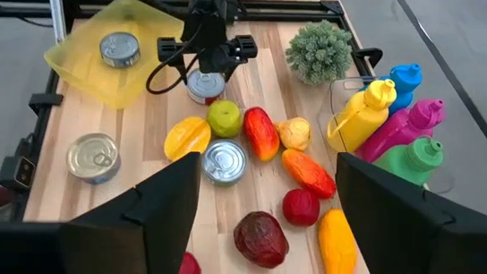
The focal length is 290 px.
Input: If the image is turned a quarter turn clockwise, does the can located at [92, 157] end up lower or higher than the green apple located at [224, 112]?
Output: higher
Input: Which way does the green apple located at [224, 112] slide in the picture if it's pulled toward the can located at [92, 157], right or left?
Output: left
